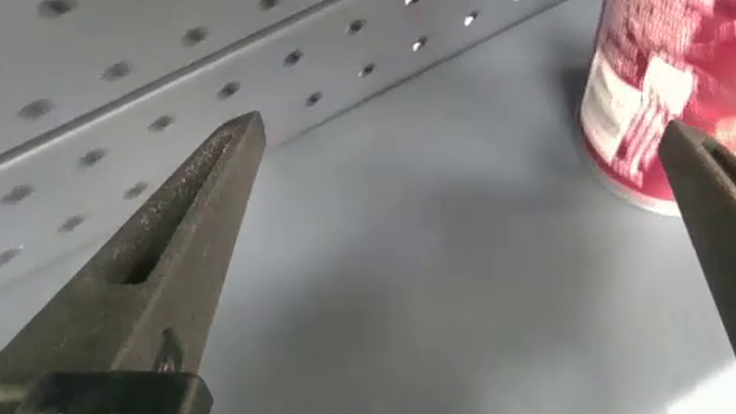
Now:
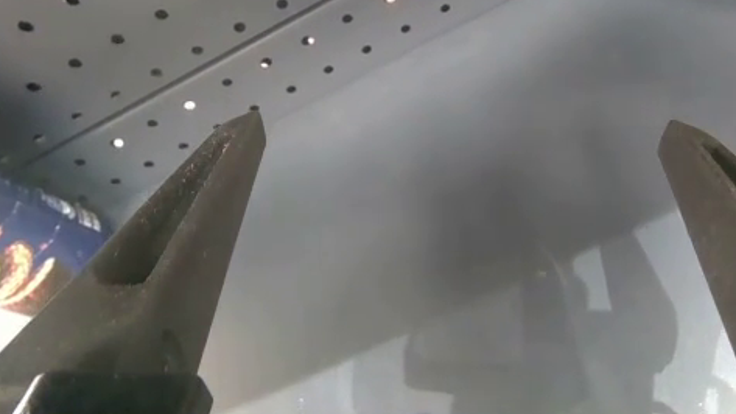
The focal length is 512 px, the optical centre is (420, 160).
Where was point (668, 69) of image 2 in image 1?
[500, 265]
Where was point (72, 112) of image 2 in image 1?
out of view
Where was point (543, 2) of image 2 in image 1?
[340, 145]
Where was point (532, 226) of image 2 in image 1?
out of view
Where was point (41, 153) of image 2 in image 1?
out of view
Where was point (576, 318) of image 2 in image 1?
out of view
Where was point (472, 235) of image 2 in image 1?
out of view
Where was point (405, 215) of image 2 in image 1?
out of view
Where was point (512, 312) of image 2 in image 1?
out of view
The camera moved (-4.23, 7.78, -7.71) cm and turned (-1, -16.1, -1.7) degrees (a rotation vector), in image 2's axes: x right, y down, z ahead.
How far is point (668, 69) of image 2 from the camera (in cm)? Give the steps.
In image 1: (500, 265)
Lens distortion: small
With the camera's turn undone = (500, 265) rotated by (1, 16.1, 1.7) degrees = (654, 269)
Parallax in y = 269 - 69 = 200 px
Pixels from centre = 269 - 160 = 109 px
Depth = (focal length * move down - pixels from centre * move ahead) / parallax = (512 * 7.78 - 109 * (-7.71)) / 200 = (3983.36 - (-840.39)) / 200 = 4823.75 / 200 = 24.1 cm
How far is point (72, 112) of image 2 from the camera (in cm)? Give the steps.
In image 1: out of view, so can't triangulate
Depth ≈ 25.9 cm
